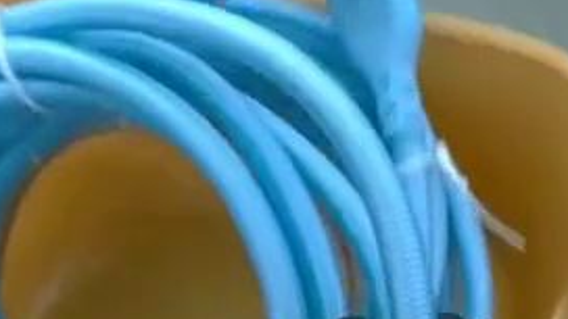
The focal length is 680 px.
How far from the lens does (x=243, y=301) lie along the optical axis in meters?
0.204

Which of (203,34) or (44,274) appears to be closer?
(203,34)

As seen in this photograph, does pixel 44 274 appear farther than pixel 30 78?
Yes

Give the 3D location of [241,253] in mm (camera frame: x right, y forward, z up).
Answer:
(-13, 213, -30)

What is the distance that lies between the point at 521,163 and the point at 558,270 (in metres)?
0.028

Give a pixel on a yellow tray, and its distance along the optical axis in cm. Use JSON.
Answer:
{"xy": [556, 159], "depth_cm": 14.9}

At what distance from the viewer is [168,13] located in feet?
0.389

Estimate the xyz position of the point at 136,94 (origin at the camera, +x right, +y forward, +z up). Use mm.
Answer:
(-25, 119, 11)

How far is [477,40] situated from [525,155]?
1.15 inches

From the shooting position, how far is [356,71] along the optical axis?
0.136 meters

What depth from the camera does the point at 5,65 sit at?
12.6 cm

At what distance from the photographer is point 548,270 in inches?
5.90

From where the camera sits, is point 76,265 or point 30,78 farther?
point 76,265

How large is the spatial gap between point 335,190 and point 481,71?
0.212ft

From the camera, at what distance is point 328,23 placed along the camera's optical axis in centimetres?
14.1

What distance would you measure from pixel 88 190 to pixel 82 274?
1.07 inches

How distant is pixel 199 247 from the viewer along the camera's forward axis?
21.7 centimetres

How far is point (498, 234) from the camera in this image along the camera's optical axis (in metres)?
0.164
